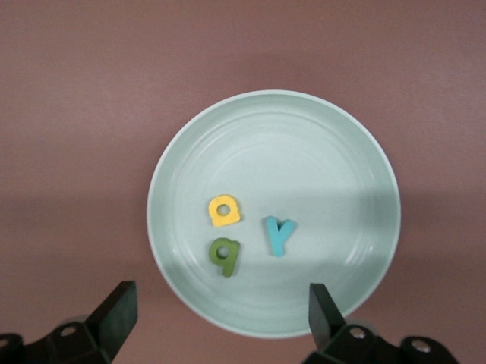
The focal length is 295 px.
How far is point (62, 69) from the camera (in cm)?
25.2
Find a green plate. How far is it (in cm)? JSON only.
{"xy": [334, 151], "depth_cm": 23.9}
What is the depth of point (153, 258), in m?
0.267
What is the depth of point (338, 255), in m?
0.251
